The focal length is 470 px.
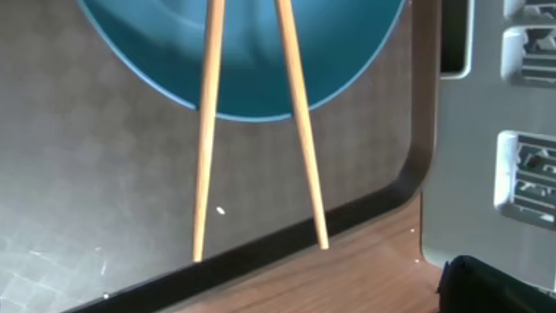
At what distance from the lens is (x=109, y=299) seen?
247 mm

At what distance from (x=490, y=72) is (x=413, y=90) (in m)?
0.052

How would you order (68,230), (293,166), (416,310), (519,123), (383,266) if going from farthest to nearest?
1. (416,310)
2. (383,266)
3. (519,123)
4. (293,166)
5. (68,230)

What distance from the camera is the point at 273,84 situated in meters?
0.252

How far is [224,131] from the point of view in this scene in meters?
0.270

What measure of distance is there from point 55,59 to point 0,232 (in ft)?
0.277

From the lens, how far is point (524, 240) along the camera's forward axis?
0.354 metres

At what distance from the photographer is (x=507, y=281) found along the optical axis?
0.086m

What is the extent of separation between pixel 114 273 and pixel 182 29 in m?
0.135

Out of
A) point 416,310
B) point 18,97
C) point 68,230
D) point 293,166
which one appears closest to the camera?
point 18,97

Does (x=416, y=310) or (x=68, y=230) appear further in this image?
(x=416, y=310)

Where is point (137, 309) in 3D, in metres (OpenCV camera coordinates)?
(-0.076, 0.082, 0.252)

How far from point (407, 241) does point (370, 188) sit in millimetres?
79

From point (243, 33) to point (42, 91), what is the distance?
11.3 centimetres

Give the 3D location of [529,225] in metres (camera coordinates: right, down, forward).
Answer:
(0.170, 0.046, 0.350)

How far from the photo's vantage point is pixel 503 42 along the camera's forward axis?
1.070ft

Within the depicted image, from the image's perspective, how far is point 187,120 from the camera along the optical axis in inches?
9.94

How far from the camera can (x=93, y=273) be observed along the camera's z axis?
0.784ft

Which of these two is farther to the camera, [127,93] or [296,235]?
[296,235]

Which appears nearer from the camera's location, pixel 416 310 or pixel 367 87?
pixel 367 87

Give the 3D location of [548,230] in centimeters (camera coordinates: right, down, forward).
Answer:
(17.7, 4.8, 34.1)

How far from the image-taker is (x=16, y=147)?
0.201 meters

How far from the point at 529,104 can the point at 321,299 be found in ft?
0.639
